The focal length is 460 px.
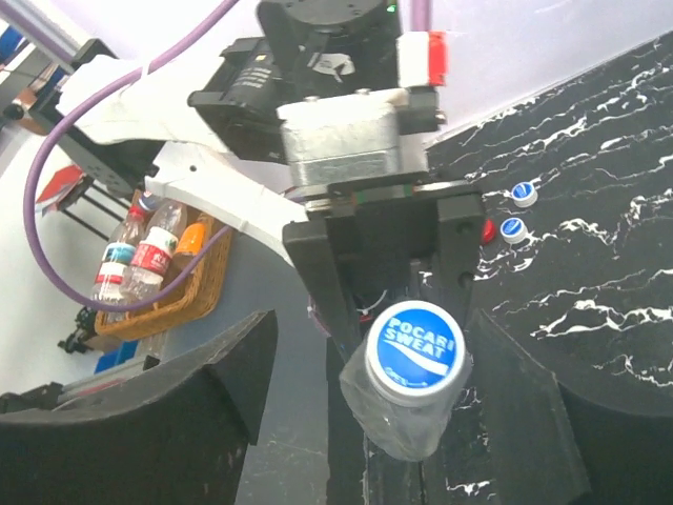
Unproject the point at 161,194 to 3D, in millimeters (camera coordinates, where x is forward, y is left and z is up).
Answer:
(511, 187, 63)

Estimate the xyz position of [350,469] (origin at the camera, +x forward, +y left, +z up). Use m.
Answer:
(0.523, -0.017, -0.251)

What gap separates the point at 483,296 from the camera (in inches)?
21.29

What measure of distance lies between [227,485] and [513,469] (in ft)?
0.209

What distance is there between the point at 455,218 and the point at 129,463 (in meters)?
0.170

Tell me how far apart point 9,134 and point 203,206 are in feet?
8.306

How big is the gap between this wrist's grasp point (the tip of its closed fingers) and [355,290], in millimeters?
122

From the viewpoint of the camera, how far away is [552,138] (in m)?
0.604

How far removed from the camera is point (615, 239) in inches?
18.85

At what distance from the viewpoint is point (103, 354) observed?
242.0 cm

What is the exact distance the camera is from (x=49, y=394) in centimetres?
97.4

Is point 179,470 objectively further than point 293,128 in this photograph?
No

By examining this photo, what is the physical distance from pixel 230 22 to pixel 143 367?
1.963ft

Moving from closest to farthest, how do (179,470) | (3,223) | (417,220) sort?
(179,470) → (417,220) → (3,223)

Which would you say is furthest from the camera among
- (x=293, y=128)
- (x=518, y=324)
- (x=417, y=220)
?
(x=518, y=324)

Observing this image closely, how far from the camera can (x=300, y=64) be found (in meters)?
0.240

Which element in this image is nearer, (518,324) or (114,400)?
(114,400)

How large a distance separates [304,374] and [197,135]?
0.389m

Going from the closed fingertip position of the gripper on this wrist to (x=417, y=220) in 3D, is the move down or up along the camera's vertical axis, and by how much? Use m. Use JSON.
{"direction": "up", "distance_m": 0.036}

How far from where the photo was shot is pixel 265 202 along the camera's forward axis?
0.517 metres

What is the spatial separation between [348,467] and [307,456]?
66 mm

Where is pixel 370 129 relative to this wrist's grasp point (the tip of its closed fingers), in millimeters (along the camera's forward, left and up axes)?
(12, 0, 64)

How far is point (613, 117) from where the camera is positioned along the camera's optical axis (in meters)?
0.562

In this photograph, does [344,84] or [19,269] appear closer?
[344,84]

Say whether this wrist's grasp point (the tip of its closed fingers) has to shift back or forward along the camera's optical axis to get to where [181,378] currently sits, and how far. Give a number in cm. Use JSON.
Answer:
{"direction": "back", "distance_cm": 6.0}

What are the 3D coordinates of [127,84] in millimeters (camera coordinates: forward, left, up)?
(381, 166, 134)

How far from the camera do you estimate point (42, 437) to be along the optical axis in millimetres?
49
